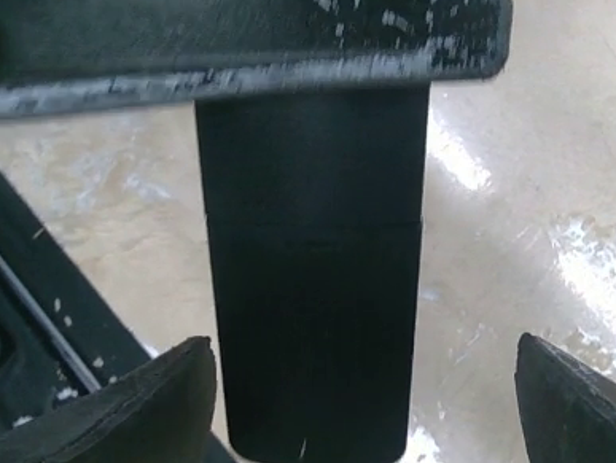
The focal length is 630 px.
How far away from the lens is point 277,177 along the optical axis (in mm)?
105

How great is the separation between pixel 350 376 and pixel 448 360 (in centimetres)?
16.6

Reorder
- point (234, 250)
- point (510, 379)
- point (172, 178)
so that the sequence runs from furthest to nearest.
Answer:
point (172, 178) > point (510, 379) > point (234, 250)

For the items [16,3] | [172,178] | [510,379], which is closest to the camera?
[16,3]

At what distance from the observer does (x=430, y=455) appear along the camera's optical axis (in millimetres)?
268

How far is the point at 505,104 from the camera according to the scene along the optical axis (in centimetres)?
28.5

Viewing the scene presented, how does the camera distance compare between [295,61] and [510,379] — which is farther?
[510,379]

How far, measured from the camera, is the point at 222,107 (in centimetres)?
10.2

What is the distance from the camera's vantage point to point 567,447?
0.339 ft

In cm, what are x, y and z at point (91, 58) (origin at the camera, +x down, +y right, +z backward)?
(-2.2, -2.8, -8.6)

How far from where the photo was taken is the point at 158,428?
11.0 cm

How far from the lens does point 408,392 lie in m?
0.125

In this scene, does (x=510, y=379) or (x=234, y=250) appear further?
(x=510, y=379)

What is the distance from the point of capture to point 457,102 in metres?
0.292

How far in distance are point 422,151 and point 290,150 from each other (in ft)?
0.072

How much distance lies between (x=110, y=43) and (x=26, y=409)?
0.296 m

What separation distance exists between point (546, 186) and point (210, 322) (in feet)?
0.563

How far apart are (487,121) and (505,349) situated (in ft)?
0.342

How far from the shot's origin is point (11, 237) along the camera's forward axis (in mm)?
361

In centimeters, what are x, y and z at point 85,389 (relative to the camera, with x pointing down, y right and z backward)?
(8.1, -11.3, -32.6)

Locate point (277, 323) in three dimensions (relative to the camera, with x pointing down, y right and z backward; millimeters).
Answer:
(17, -5, -116)

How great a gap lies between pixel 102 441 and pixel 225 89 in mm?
51

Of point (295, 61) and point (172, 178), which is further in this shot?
point (172, 178)
